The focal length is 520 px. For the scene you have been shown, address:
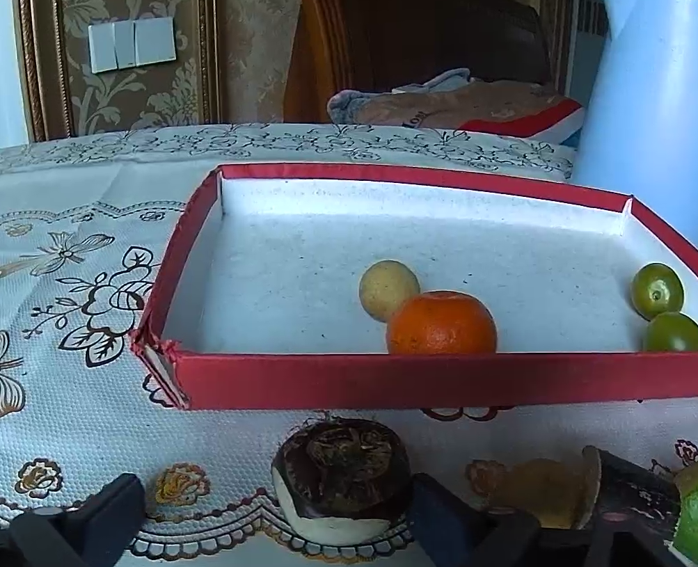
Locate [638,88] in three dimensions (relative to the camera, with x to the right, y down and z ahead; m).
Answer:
(0.244, -0.168, 0.365)

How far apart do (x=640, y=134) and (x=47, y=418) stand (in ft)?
1.480

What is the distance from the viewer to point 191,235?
0.258 m

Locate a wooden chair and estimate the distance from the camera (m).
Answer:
(406, 12), 1.354 m

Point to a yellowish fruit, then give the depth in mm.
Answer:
(387, 289), 234 mm

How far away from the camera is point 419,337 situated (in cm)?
18.9

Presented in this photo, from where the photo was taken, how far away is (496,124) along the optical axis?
1.199m

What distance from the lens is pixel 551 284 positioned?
29.6 cm

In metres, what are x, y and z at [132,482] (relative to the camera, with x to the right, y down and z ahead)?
(-0.058, 0.053, 0.124)

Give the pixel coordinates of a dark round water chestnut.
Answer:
[339,479]

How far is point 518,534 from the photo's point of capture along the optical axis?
0.085m

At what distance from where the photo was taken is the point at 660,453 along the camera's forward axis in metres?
0.186

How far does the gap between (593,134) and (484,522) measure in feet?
1.363

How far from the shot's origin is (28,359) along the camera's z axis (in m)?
0.198

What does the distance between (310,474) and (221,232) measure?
210 millimetres

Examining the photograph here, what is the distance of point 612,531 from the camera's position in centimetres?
8.1

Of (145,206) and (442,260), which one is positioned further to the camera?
(145,206)

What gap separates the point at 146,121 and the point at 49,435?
87.1 cm

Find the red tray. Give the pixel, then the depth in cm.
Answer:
(475, 374), 18.6 cm

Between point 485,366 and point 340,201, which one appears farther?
point 340,201

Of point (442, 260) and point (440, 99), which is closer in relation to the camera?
point (442, 260)
